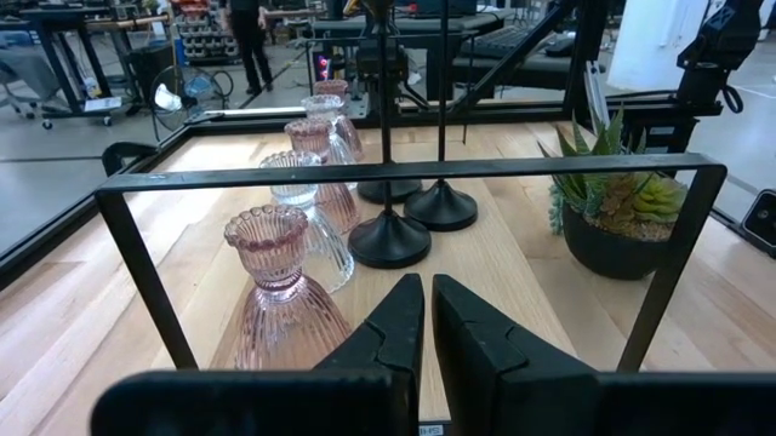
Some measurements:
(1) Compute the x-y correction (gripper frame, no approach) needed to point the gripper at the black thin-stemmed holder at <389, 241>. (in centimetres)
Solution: 1.3 left / 9.0 down
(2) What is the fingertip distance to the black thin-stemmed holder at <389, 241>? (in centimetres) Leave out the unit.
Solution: 26.3
